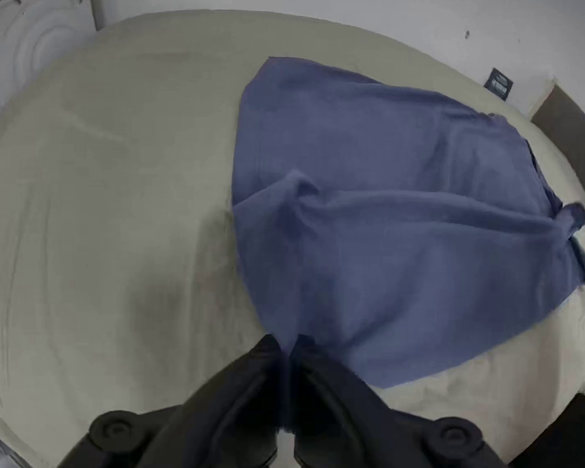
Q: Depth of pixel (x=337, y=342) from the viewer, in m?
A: Roughly 0.129 m.
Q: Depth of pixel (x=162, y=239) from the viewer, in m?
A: Roughly 0.138 m.
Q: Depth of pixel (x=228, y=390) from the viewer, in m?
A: Roughly 0.064 m.
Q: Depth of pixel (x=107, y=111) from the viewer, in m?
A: Roughly 0.191 m.
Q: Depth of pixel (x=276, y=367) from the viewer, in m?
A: Roughly 0.085 m.
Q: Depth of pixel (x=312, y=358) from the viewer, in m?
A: Roughly 0.083 m.
